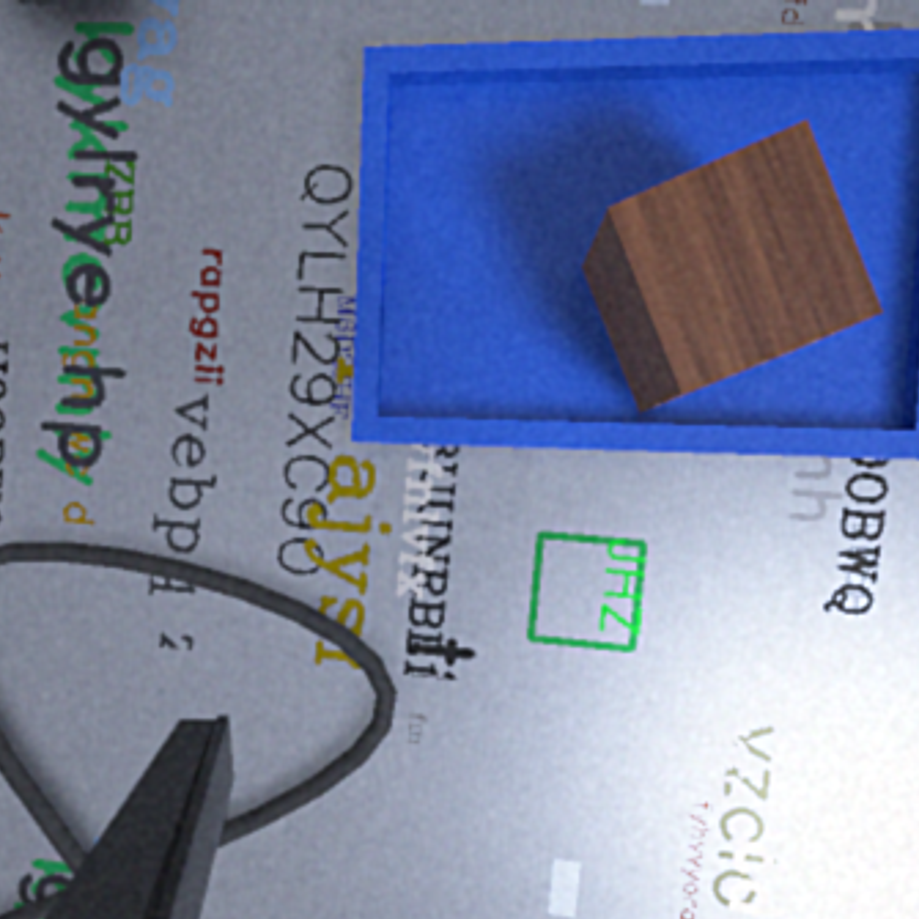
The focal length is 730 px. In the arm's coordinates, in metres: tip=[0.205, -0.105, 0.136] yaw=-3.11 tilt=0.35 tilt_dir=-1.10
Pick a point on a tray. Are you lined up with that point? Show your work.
Tray: pixel (604, 127)
Where the gripper would land: (537, 606)
Offset right in the image ≈ 0.018 m
Offset up in the image ≈ 0.141 m
Image right, in the arm's axes = (cos(yaw), sin(yaw)) = (cos(-3.11), sin(-3.11)) = (-1.000, -0.032)
Image up, in the arm's axes = (-sin(yaw), cos(yaw)) = (0.032, -1.000)
Move = offset right * image right + offset up * image up = 0.018 * (-1.000, -0.032) + 0.141 * (0.032, -1.000) = (-0.013, -0.142) m
Goal = tip + move = (0.205, -0.105) + (-0.013, -0.142) = (0.192, -0.247) m
Distance to move = sqrt((-0.013)^2 + (-0.142)^2) = 0.143 m
Lined up (within 0.02 m)? 0.143 >= 0.02, so no
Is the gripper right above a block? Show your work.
Block: pixel (728, 267)
Where the gripper would land: (537, 606)
Offset right in the image ≈ 0.039 m
Offset up in the image ≈ 0.087 m
Image right, in the arm's axes = (cos(yaw), sin(yaw)) = (cos(-3.11), sin(-3.11)) = (-1.000, -0.032)
Image up, in the arm's axes = (-sin(yaw), cos(yaw)) = (0.032, -1.000)
Move = offset right * image right + offset up * image up = 0.039 * (-1.000, -0.032) + 0.087 * (0.032, -1.000) = (-0.036, -0.088) m
Goal = tip + move = (0.205, -0.105) + (-0.036, -0.088) = (0.169, -0.193) m
Distance to move = sqrt((-0.036)^2 + (-0.088)^2) = 0.095 m
Lined up (within 0.02 m)? 0.095 >= 0.02, so no
